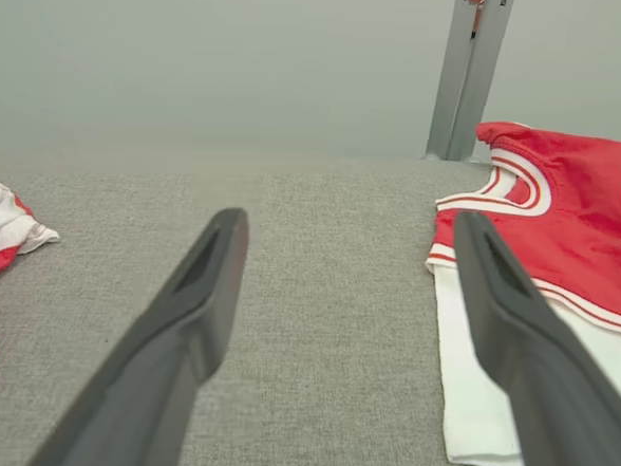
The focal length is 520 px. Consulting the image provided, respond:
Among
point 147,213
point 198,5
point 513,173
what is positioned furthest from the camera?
point 198,5

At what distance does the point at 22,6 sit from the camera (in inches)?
25.80

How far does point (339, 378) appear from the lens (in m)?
0.24

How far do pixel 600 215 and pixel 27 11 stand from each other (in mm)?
704

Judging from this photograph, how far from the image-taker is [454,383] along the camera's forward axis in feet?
0.80

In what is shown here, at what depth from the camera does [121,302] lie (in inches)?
10.81

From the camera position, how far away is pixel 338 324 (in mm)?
270

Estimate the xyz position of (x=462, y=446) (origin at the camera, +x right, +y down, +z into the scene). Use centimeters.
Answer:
(6.3, 8.8, 21.7)

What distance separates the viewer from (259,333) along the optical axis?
263 millimetres

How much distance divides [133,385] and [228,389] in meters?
0.17

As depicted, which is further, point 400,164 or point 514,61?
point 514,61

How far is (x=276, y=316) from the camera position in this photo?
0.27m

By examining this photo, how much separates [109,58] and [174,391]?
0.72 metres

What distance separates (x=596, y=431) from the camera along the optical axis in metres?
0.06

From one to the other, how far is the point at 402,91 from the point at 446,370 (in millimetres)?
547

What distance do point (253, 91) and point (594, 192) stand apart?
482mm

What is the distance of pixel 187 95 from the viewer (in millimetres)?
722

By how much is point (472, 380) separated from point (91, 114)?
0.67 m

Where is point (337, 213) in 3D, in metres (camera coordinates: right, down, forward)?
(0.019, -0.014, 0.360)

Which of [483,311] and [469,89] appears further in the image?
[469,89]

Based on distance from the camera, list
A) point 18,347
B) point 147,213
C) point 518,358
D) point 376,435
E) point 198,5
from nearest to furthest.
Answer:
point 518,358 < point 376,435 < point 18,347 < point 147,213 < point 198,5

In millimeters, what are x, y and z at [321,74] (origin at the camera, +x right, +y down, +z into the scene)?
(16, -221, 707)

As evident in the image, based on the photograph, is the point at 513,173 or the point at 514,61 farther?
the point at 514,61
